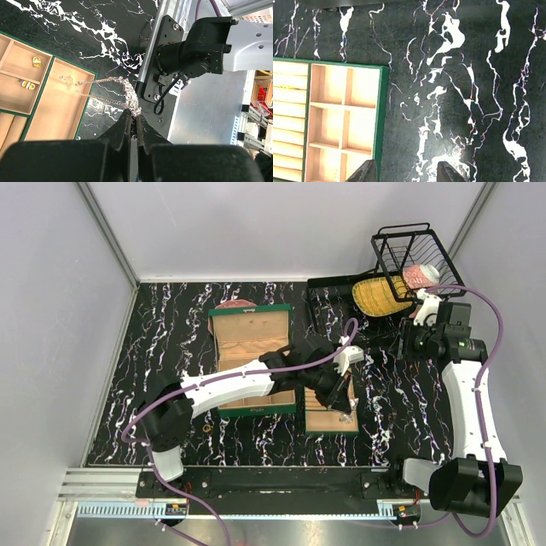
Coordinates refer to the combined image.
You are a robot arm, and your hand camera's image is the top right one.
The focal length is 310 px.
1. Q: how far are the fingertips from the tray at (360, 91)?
0.222 m
